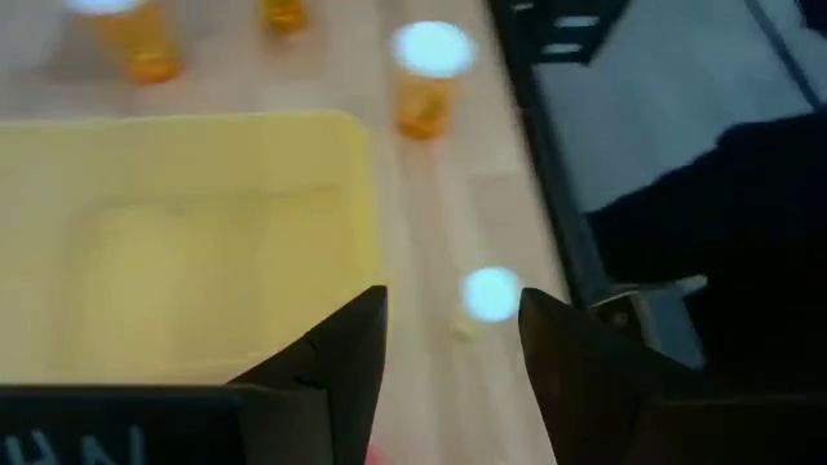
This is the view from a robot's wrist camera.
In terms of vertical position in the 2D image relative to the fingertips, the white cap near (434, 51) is further up.
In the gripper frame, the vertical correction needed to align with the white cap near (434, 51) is 75 mm up.
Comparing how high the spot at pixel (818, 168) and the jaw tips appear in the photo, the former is higher.
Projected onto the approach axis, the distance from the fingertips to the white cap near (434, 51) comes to 176 mm.
